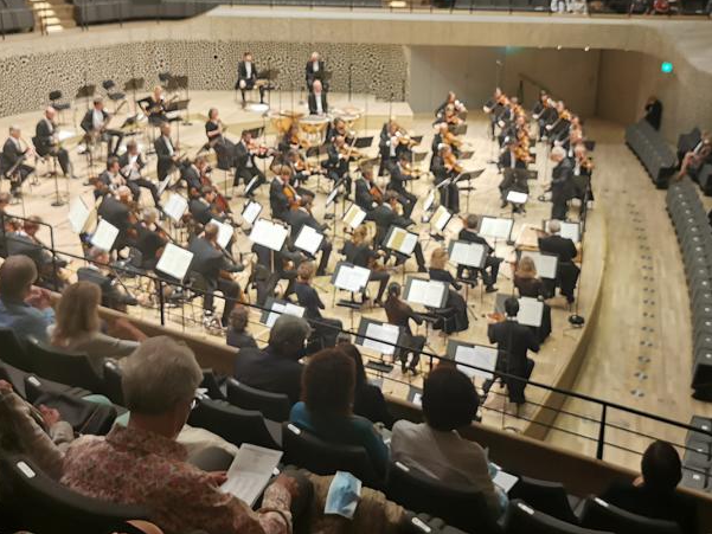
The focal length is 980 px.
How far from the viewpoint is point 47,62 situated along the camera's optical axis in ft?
61.1

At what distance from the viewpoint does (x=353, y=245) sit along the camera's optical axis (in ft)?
36.4

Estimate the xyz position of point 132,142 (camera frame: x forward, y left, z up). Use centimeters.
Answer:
(1395, 320, 178)

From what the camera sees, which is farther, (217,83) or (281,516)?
(217,83)

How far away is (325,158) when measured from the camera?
56.9ft

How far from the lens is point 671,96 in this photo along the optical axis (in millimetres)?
20035

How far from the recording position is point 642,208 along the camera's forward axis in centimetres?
1642

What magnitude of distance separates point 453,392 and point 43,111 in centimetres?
1628

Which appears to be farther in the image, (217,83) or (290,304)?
(217,83)

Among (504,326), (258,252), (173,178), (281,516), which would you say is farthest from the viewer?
(173,178)

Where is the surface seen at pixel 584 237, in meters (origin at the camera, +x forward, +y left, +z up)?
(14.26, -3.35, 0.44)

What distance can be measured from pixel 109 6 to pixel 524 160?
32.5 ft

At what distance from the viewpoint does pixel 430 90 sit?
897 inches

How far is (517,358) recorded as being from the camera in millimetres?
9428

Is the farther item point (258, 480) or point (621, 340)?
point (621, 340)

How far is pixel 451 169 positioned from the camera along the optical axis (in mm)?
14318

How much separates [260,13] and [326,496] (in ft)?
61.4

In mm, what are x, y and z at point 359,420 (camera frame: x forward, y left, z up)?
(4018, -15, -624)

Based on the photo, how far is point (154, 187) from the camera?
1323cm

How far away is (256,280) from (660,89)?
43.0 feet

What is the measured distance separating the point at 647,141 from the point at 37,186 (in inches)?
452

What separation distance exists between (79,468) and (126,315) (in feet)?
15.4

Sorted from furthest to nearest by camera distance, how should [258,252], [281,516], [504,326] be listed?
1. [258,252]
2. [504,326]
3. [281,516]
